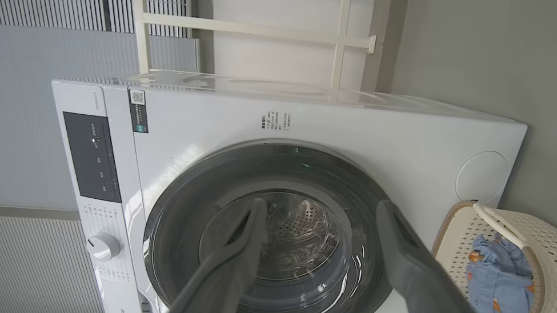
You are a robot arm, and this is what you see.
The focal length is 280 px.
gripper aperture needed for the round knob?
Probably around 52 mm.
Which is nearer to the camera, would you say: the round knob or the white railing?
It's the round knob.
